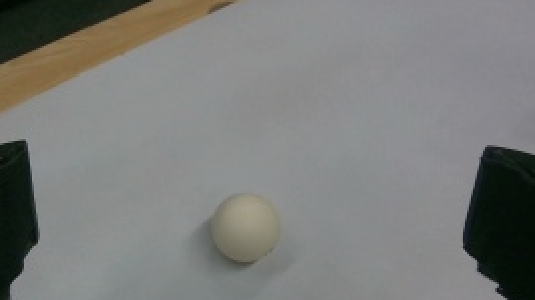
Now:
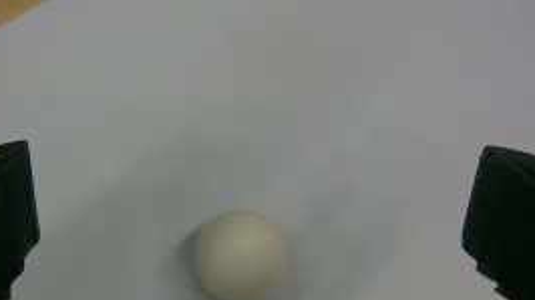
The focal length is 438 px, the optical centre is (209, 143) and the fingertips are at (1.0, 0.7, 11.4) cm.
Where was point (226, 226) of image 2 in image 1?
[230, 203]
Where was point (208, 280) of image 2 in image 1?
[218, 242]
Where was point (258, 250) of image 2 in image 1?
[254, 215]
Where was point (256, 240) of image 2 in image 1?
[252, 208]
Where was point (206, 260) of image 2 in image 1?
[216, 224]
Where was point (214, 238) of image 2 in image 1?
[221, 212]
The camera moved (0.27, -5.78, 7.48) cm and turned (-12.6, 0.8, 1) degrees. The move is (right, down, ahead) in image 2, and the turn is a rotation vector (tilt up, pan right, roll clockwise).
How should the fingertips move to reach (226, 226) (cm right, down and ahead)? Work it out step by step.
Match in image 1: (230, 203)
Lens distortion: small
Corrected for the turn = (230, 203) rotated by (12.6, -0.8, -1) degrees = (224, 106)
Disparity in y = 106 - 226 = -120 px
Pixels from centre = 106 - 143 = -37 px
Depth = (focal length * move down - pixels from centre * move ahead) / disparity = (438 * (-5.78) - (-37) * 7.48) / (-120) = (-2531.64 - (-276.76)) / (-120) = -2254.88 / (-120) = 18.8 cm
Right of the camera = (x - centre x) * depth / focal length = (226 - 209) * 18.8 / 438 = 0.7 cm
Down from the camera = (y - centre y) * depth / focal length = (226 - 143) * 18.8 / 438 = 3.6 cm
Offset = (right, down, depth) - fingertips = (0.7, 3.6, 18.8) - (1.0, 0.7, 11.4) = (-0.3, 2.9, 7.4) cm
Between the fingers? no
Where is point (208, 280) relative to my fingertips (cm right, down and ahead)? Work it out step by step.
Match in image 1: (218, 242)
Lens distortion: small
Corrected for the turn = (218, 242) rotated by (12.6, -0.8, -1) degrees = (213, 144)
Disparity in y = 144 - 280 = -136 px
Pixels from centre = 144 - 143 = 1 px
Depth = (focal length * move down - pixels from centre * move ahead) / disparity = (438 * (-5.78) - 1 * 7.48) / (-136) = (-2531.64 - 7.48) / (-136) = -2539.12 / (-136) = 18.7 cm
Right of the camera = (x - centre x) * depth / focal length = (208 - 209) * 18.7 / 438 = 0.0 cm
Down from the camera = (y - centre y) * depth / focal length = (280 - 143) * 18.7 / 438 = 5.8 cm
Offset = (right, down, depth) - fingertips = (0.0, 5.8, 18.7) - (1.0, 0.7, 11.4) = (-1.0, 5.1, 7.3) cm
Between the fingers? no
